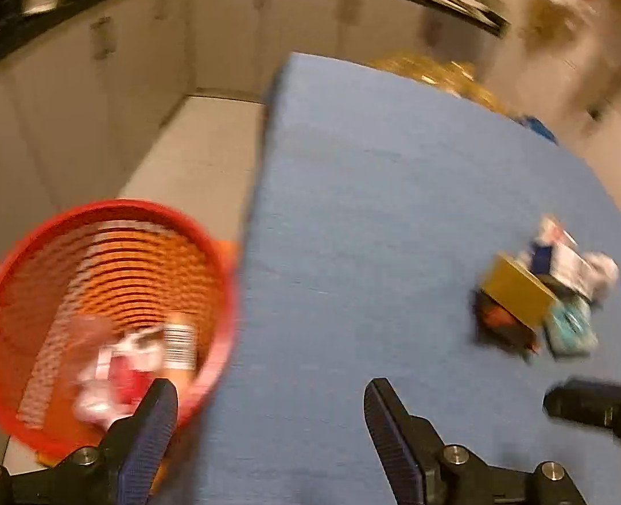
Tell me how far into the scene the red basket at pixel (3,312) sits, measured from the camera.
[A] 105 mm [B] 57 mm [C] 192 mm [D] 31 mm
[C] 192 mm
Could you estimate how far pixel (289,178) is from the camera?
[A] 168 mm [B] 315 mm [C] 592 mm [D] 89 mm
[B] 315 mm
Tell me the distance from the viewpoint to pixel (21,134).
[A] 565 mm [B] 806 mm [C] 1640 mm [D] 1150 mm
[A] 565 mm
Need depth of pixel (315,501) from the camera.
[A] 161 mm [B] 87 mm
[A] 161 mm
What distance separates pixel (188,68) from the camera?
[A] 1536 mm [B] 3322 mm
[A] 1536 mm
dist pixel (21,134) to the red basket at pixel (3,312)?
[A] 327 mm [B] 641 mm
[B] 641 mm
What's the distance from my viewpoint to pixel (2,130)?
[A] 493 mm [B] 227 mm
[A] 493 mm
